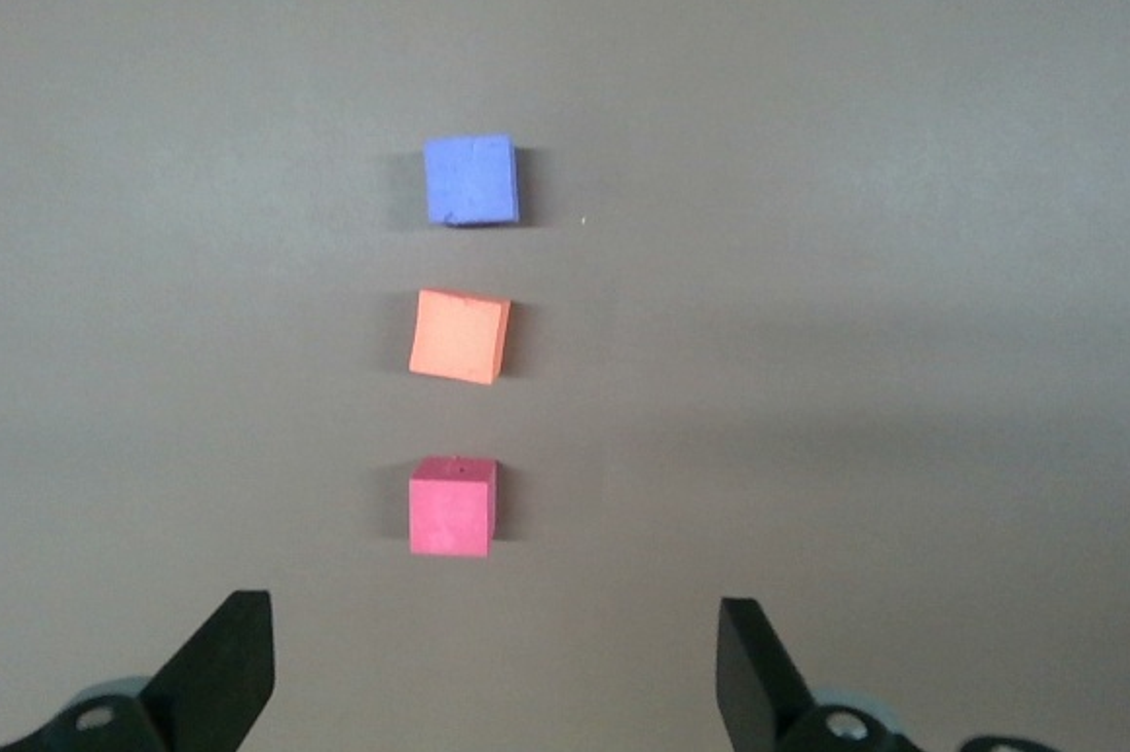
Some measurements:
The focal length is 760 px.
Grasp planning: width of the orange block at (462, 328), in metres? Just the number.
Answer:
0.064
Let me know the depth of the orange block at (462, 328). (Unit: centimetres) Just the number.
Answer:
55.2
